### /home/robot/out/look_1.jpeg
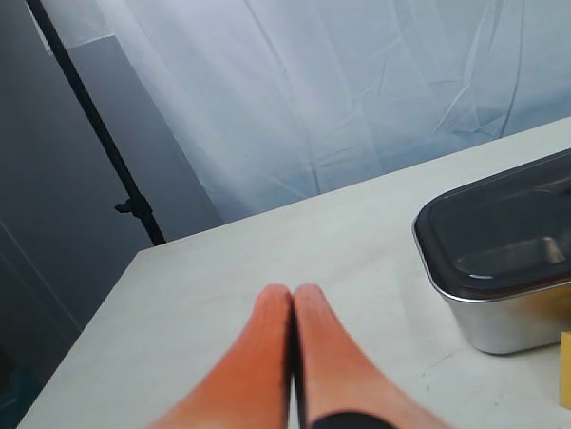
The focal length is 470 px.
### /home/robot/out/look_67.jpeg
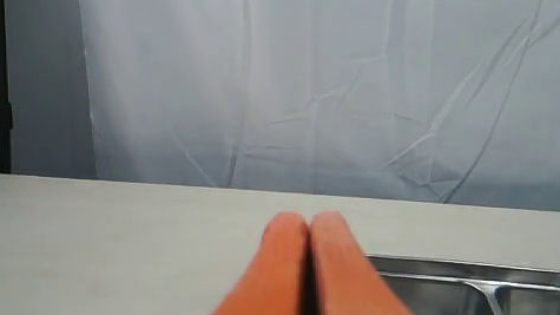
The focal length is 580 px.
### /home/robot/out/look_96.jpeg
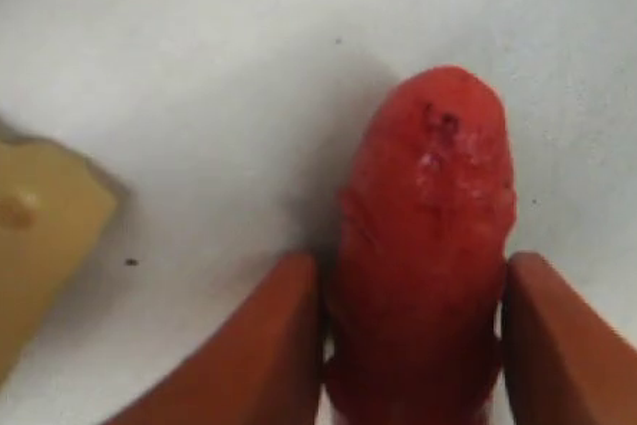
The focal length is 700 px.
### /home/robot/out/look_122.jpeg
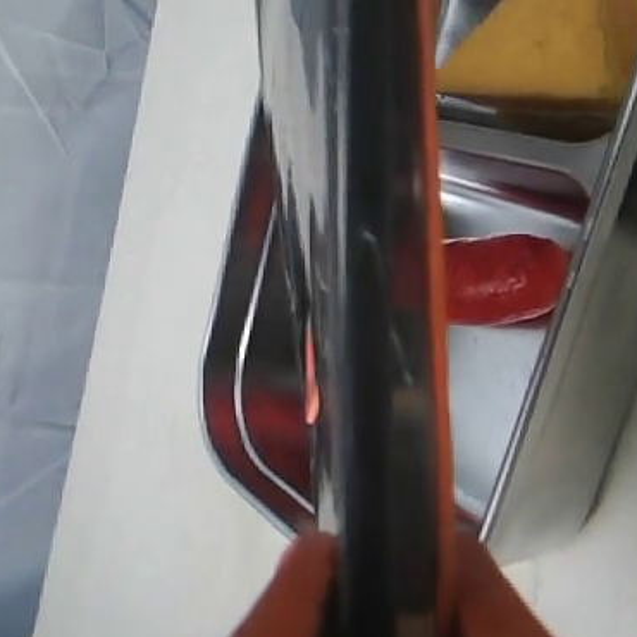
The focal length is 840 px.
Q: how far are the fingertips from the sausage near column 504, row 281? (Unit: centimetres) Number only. 15
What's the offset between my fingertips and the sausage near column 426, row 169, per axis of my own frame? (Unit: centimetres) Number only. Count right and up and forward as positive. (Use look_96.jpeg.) [0, 3, -1]
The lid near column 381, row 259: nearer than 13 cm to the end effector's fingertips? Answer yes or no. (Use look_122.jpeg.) yes
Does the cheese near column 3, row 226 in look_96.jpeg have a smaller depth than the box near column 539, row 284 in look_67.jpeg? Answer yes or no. yes
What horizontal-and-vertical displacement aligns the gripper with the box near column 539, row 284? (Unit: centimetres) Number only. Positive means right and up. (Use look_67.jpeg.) [18, -22]
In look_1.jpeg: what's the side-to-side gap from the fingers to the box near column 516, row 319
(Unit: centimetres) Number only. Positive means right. 15
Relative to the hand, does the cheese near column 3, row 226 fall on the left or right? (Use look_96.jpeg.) left
